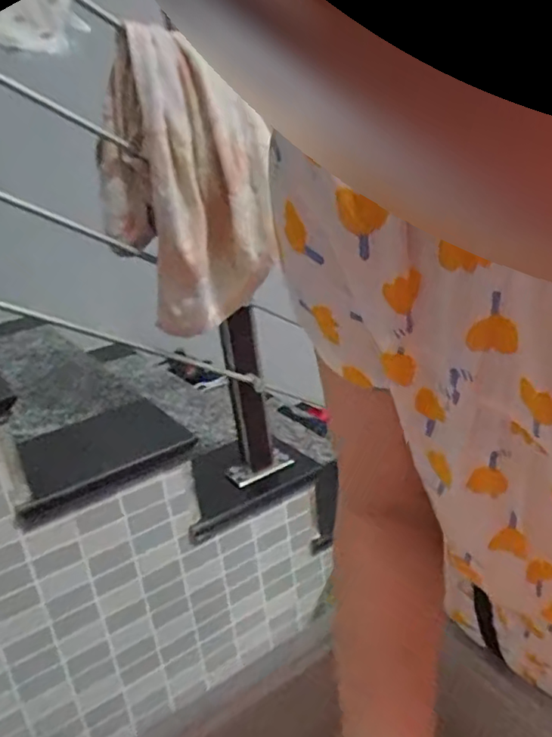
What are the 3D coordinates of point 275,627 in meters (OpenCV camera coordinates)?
(-0.001, 0.504, 1.121)

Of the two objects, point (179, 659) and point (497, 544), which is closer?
point (497, 544)

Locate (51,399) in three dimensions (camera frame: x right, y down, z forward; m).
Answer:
(-0.429, 0.060, 1.100)

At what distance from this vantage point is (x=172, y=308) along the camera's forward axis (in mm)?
816

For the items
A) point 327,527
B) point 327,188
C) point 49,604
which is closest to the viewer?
point 327,188

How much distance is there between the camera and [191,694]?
104.4 cm

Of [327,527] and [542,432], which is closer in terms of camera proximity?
[542,432]

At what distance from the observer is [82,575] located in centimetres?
86.6

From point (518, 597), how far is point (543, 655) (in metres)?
0.139

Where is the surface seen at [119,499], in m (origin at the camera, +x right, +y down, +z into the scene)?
(-0.238, 0.199, 0.873)

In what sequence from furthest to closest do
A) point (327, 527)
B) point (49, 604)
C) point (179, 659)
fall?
point (327, 527) > point (179, 659) > point (49, 604)

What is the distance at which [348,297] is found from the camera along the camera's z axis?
0.949 feet

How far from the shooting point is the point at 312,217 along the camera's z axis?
10.88 inches

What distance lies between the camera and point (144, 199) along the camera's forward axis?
2.615 feet

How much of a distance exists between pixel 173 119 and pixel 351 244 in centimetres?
54.3

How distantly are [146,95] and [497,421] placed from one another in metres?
0.615

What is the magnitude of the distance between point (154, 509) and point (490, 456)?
70.7 cm

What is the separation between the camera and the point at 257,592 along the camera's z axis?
1.087 m

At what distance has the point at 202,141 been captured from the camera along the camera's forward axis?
0.748 meters

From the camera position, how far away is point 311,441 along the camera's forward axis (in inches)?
58.11

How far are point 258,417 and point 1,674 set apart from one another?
1.812 ft

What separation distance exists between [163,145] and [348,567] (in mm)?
567
